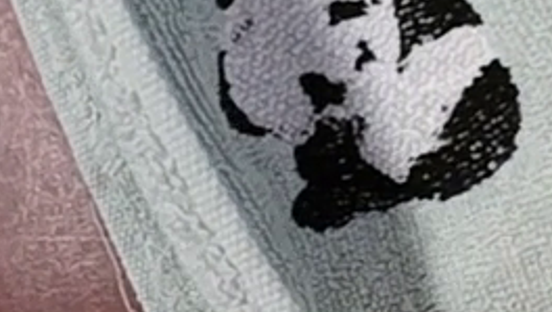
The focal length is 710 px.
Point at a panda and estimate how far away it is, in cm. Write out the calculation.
Pixel: (364, 76)
Edges: (225, 114), (481, 35)
Apparent size = √((481 − 225)² + (114 − 35)²) = 268 px
Real size ≈ 5.2 cm
Distance = focal length × real size / apparent size = 710 × 5.2 / 268 = 13.8 cm
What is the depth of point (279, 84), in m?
0.14
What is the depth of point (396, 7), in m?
0.14
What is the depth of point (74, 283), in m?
0.14
